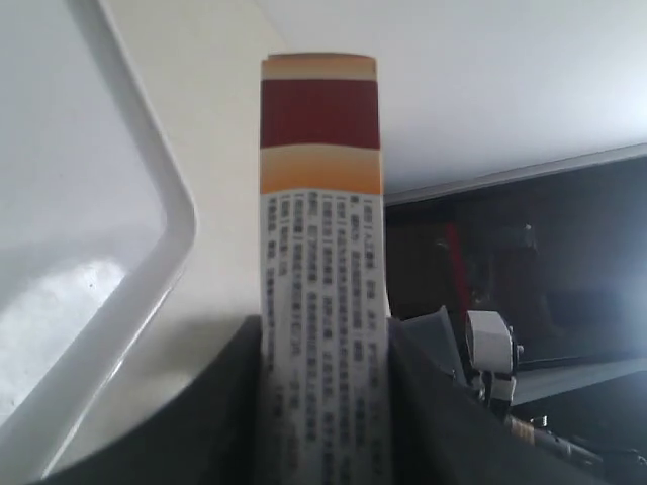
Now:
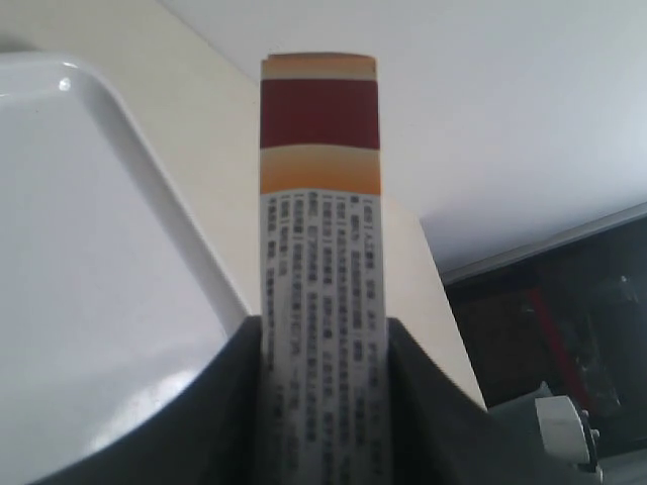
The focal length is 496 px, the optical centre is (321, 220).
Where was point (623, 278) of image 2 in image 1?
[527, 225]
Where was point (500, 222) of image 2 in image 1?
[432, 157]
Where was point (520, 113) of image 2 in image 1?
[472, 49]
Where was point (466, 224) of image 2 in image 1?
[400, 155]
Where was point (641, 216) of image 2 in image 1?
[556, 170]
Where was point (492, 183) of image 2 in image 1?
[432, 117]
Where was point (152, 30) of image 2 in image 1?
out of view
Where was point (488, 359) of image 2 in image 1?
[396, 284]
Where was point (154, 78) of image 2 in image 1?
out of view
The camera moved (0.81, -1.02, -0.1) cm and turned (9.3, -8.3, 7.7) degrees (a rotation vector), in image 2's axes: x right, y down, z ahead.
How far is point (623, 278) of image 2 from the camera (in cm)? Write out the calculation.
In image 1: (527, 225)
Lens distortion: small
With the camera's turn undone = (527, 225) rotated by (-9.3, 8.3, -7.7) degrees = (624, 274)
Disparity in y = 274 − 278 = -4 px, too small to triangulate
Depth by eye ≈ 162.2 cm
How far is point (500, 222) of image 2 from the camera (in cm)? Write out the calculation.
In image 1: (432, 157)
Lens distortion: small
With the camera's turn undone = (432, 157) rotated by (-9.3, 8.3, -7.7) degrees = (504, 217)
Disparity in y = 217 − 222 = -5 px, too small to triangulate
Depth by eye ≈ 102.8 cm
